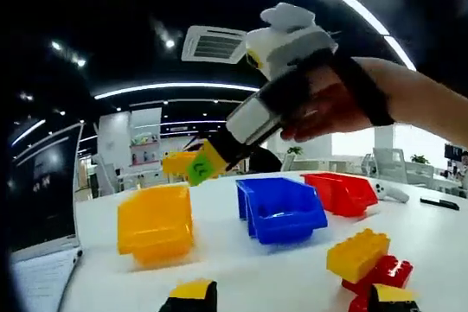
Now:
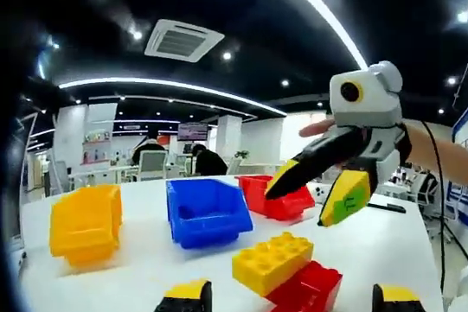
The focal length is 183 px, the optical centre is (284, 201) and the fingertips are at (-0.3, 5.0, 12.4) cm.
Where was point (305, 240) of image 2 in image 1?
[384, 236]
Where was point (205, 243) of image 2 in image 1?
[284, 239]
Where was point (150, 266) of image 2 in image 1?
[227, 261]
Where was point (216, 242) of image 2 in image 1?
[294, 238]
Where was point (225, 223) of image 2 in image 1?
[302, 220]
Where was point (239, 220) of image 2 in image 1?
[314, 217]
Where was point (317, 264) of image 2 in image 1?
[393, 258]
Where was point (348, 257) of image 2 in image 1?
[410, 253]
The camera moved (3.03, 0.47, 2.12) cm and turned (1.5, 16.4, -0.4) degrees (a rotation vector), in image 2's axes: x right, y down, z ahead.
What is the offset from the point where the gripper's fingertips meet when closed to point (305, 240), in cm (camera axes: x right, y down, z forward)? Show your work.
In image 1: (384, 236)
Lens distortion: too large to triangulate
Depth ≈ 15.3 cm
Right of the camera ≈ 1.7 cm
Down from the camera ≈ 3.4 cm
Offset = (right, down, depth) − fingertips = (1.7, 3.4, 15.3) − (-0.3, 5.0, 12.4) = (2.0, -1.6, 2.9) cm
Would closing now pinch that exact spot? no
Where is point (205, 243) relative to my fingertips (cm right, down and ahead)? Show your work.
In image 1: (284, 239)
Lens distortion: too large to triangulate
Depth ≈ 22.7 cm
Right of the camera ≈ -10.8 cm
Down from the camera ≈ 5.7 cm
Offset = (right, down, depth) − fingertips = (-10.8, 5.7, 22.7) − (-0.3, 5.0, 12.4) = (-10.5, 0.7, 10.3) cm
Would closing now pinch that exact spot? no
